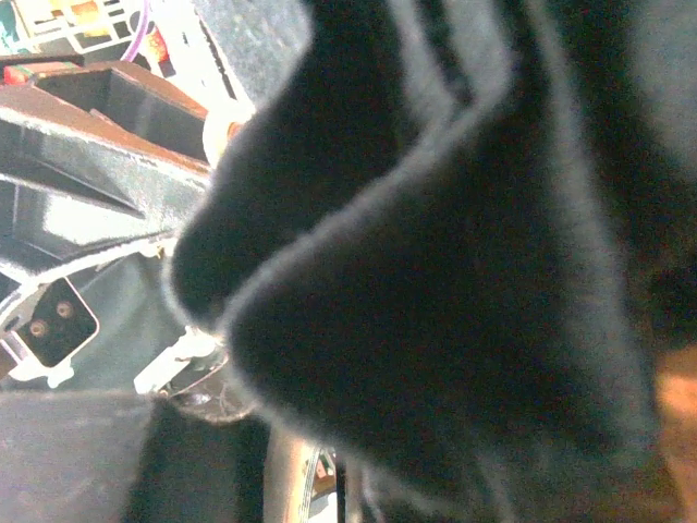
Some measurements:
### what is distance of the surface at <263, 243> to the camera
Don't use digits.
Seventy-nine millimetres.

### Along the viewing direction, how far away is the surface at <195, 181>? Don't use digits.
One hundred forty-one millimetres.

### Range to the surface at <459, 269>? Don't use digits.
Sixty-eight millimetres.

